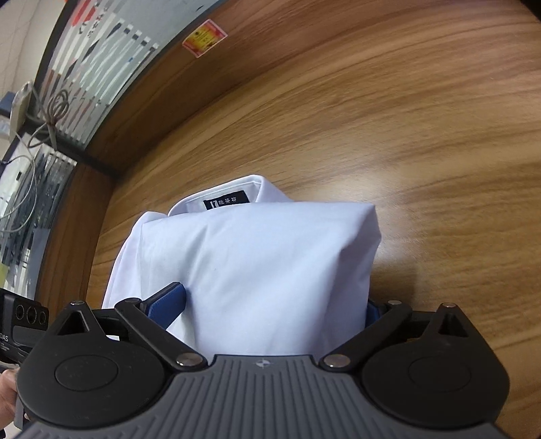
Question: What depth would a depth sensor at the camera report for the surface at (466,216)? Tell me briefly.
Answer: The depth is 13.1 centimetres.

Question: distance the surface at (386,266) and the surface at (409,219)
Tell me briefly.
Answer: ~3.8 centimetres

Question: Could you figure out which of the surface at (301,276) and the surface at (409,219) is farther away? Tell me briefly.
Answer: I think the surface at (409,219).

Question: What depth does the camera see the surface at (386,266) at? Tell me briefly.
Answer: It's about 16.0 centimetres away.

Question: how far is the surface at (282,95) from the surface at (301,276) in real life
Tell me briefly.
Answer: Approximately 28.3 centimetres.

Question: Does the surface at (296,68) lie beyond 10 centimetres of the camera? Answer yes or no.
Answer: Yes.

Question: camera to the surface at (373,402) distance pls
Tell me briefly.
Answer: Its depth is about 4.1 centimetres.

